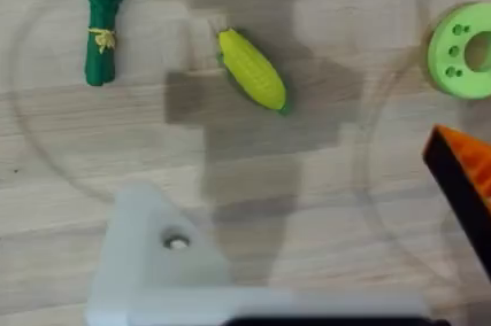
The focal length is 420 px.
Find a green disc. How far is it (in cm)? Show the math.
Pixel: (489, 20)
Endpoints: (477, 4), (477, 98)
Apparent size = 98 − 4 = 94 px
Actual size ≈ 8.8 cm
Distance from the camera = focal length × actual size ÷ apparent size = 420 × 8.8 ÷ 94 = 39.3 cm
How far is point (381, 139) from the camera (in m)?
0.426
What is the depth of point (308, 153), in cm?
42.2
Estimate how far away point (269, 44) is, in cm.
40.3
